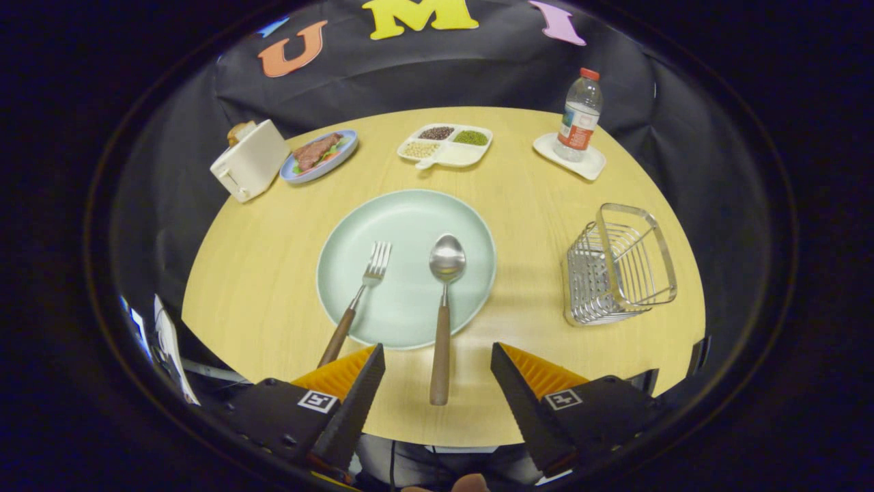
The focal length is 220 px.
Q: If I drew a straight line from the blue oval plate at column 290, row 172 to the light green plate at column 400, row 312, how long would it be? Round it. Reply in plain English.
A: Looks like 45 cm.
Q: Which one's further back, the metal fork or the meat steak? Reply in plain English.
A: It would be the meat steak.
